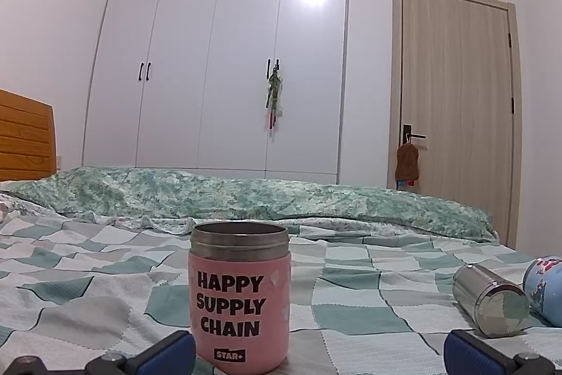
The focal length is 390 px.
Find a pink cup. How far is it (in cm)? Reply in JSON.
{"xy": [239, 262], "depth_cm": 26.8}
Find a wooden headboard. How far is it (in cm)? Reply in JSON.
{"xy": [15, 139], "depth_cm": 144.6}
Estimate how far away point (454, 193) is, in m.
2.362
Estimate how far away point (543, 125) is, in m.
2.114
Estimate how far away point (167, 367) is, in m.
0.114
